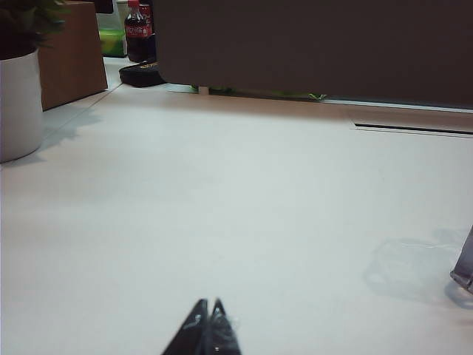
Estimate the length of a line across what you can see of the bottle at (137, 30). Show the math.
Physical size: about 6.4 cm
Edge pixels: (126, 32), (149, 30)
Apparent size = sqrt((149 - 126)^2 + (32 - 30)^2) = 23 px
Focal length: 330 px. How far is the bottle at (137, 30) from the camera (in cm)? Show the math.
Depth = focal length * physical size / apparent size = 330 * 6.4 / 23 = 91.8 cm
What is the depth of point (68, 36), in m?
0.618
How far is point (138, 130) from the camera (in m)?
0.578
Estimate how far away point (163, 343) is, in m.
0.247
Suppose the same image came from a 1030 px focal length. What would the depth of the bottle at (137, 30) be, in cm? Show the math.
Depth = focal length * physical size / apparent size = 1030 * 6.4 / 23 = 286.6 cm
